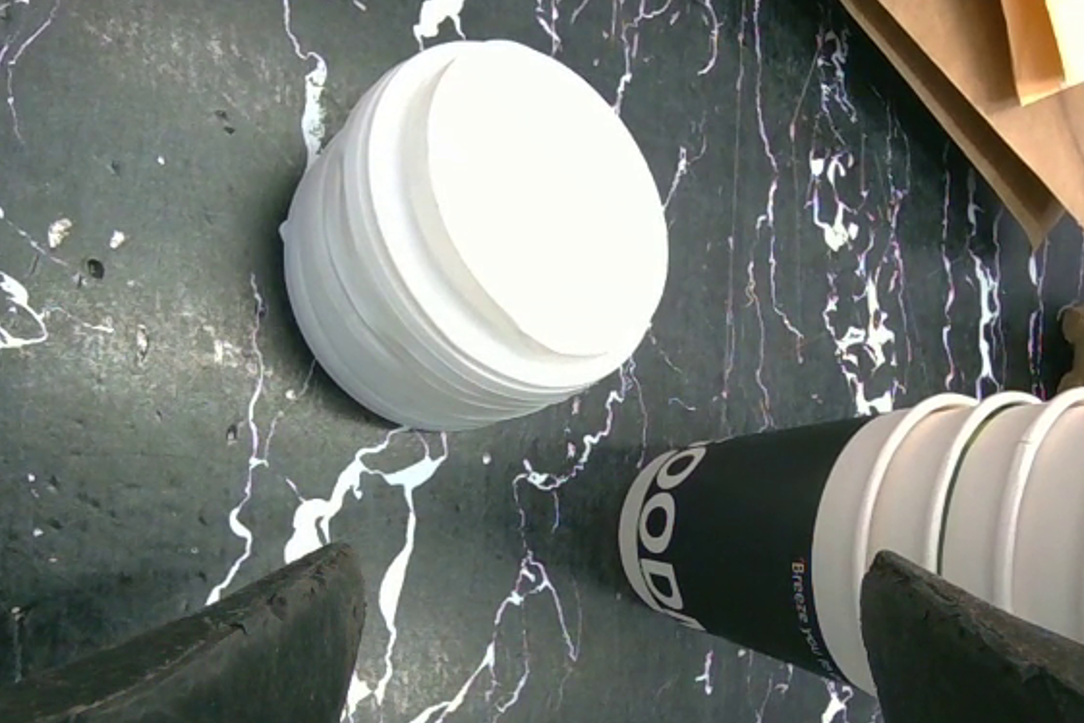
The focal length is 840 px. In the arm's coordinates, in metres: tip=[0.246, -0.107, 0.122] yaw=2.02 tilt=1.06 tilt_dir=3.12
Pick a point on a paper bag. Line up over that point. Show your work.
Paper bag: at (936, 28)
Going straight down, the gripper lands at: (365, 525)
Offset right in the picture ~ 0.221 m
Offset up in the picture ~ 0.199 m
Picture right, in the arm's axes = (cos(yaw), sin(yaw)) = (cos(2.02), sin(2.02)) = (-0.434, 0.901)
Picture up, in the arm's axes = (-sin(yaw), cos(yaw)) = (-0.901, -0.434)
Move = offset right * picture right + offset up * picture up = 0.221 * (-0.434, 0.901) + 0.199 * (-0.901, -0.434) = (-0.275, 0.113) m
New position = tip + move = (0.246, -0.107) + (-0.275, 0.113) = (-0.029, 0.006) m
Distance to move = sqrt((-0.275)**2 + 0.113**2) = 0.297 m
Lined up before moving (within 0.02 m)? 0.297 >= 0.02, so no
